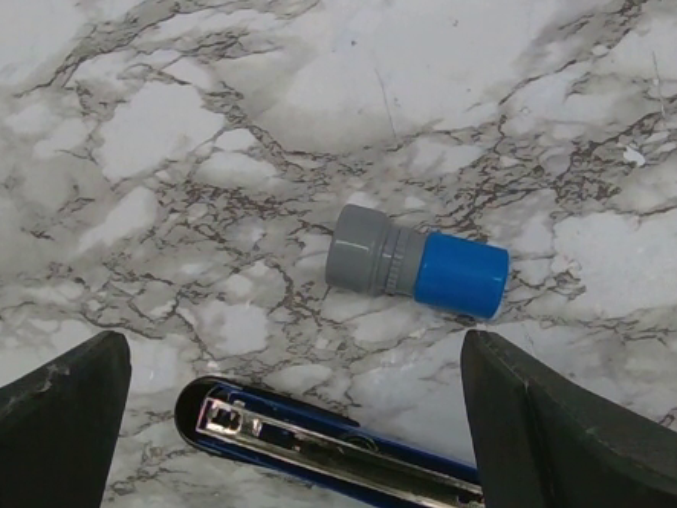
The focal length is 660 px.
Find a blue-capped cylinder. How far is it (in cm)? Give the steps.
Pixel: (388, 260)
Edge pixels: (332, 242), (504, 285)
Span in pixels = √((504 − 332)² + (285 − 242)²) = 177 px
Physical span ≈ 6.4 cm
Distance from the camera = focal length × physical span / span in pixels = 660 × 6.4 / 177 = 23.9 cm
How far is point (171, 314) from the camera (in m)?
0.28
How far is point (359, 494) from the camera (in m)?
0.23
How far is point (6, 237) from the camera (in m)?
0.29
